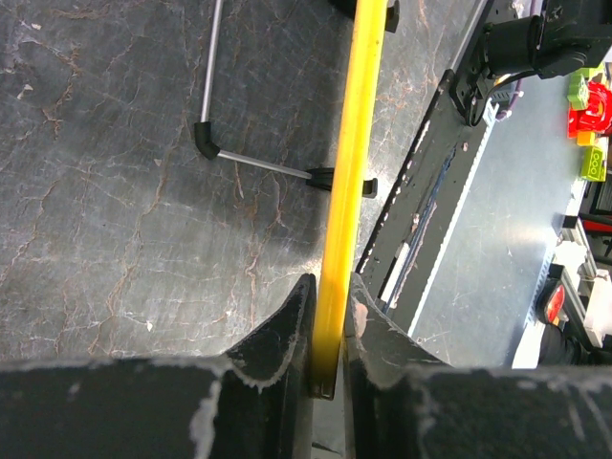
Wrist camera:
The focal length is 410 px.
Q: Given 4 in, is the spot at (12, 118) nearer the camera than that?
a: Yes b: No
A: b
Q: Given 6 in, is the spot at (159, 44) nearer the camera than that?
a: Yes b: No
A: b
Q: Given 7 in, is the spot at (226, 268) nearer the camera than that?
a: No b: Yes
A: a
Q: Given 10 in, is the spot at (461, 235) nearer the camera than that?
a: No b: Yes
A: a
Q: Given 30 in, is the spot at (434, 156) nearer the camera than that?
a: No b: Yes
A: b
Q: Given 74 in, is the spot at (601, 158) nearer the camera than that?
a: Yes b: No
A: a
